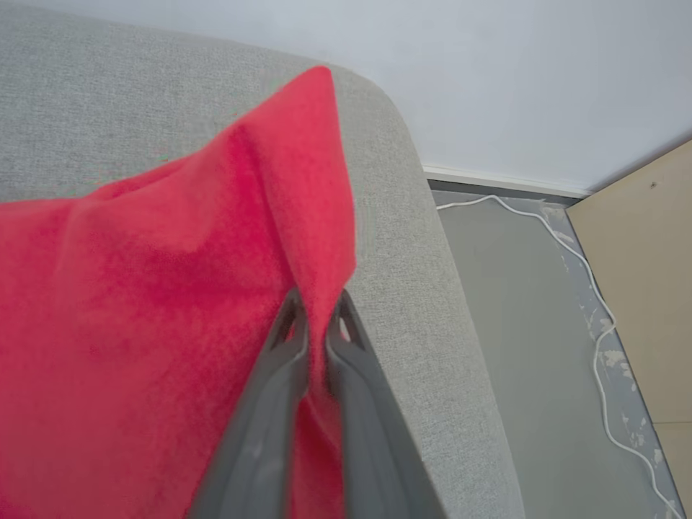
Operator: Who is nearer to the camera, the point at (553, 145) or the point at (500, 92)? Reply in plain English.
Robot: The closer one is the point at (500, 92).
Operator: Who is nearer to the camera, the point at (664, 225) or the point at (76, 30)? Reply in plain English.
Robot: The closer one is the point at (76, 30).
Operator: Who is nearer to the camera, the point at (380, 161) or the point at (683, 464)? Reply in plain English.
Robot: The closer one is the point at (380, 161).
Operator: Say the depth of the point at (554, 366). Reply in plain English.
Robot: Roughly 28.7 inches from the viewpoint.
